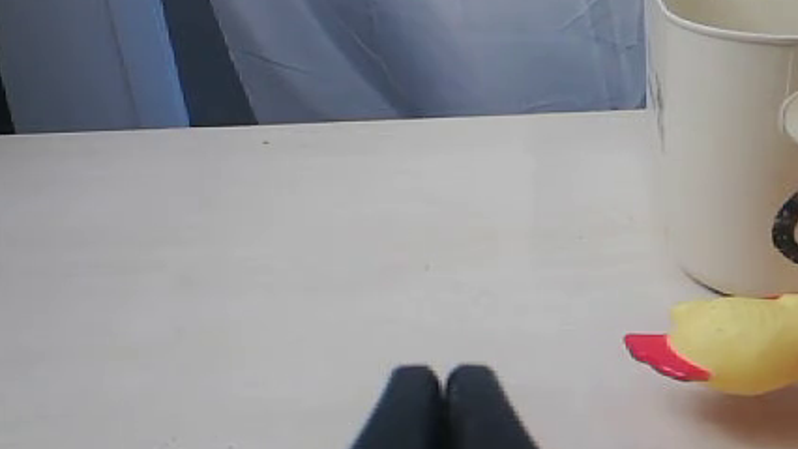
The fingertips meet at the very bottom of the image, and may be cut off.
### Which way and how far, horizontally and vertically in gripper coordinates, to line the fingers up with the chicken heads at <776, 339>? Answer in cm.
right 13.0 cm, down 11.1 cm

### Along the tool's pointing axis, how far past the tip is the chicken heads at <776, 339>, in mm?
about 215 mm

